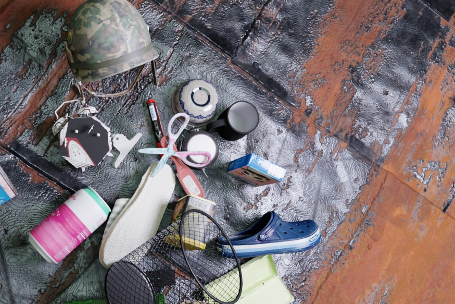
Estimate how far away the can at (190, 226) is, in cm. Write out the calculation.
Endpoints: (199, 197), (186, 248)
True span ≈ 11.7 cm
Span in pixels = √((199 − 186)² + (248 − 197)²) = 53 px
Focal length ≈ 480 px
Depth = focal length × true span ÷ span in pixels = 480 × 11.7 ÷ 53 = 106.0 cm
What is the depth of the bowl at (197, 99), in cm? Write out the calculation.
Endpoints: (171, 102), (218, 102)
True span ≈ 11.1 cm
Span in pixels = 218 − 171 = 47 px
Depth = focal length × true span ÷ span in pixels = 480 × 11.1 ÷ 47 = 113.4 cm
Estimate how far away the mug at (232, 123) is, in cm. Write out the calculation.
Endpoints: (210, 132), (247, 102)
True span ≈ 11.4 cm
Span in pixels = √((247 − 210)² + (132 − 102)²) = 48 px
Depth = focal length × true span ÷ span in pixels = 480 × 11.4 ÷ 48 = 114.0 cm
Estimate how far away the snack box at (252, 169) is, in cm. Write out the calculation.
Endpoints: (234, 160), (279, 182)
True span ≈ 11.4 cm
Span in pixels = √((279 − 234)² + (182 − 160)²) = 50 px
Depth = focal length × true span ÷ span in pixels = 480 × 11.4 ÷ 50 = 109.4 cm
